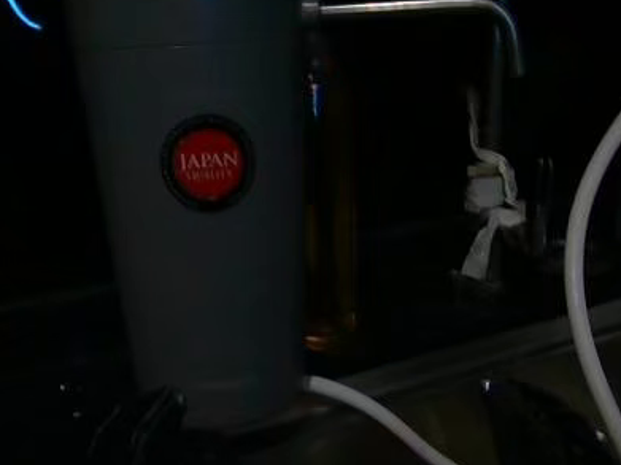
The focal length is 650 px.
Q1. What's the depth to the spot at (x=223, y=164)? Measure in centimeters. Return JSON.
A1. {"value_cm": 31.9}

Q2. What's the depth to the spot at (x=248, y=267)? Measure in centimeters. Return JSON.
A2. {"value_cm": 34.2}

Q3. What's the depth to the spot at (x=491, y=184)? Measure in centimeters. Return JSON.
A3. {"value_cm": 49.3}

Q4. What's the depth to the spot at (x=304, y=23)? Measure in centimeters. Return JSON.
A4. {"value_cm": 34.1}

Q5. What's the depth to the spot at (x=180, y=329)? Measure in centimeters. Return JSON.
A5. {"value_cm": 34.4}

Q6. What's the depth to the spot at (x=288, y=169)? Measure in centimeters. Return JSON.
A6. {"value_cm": 34.3}

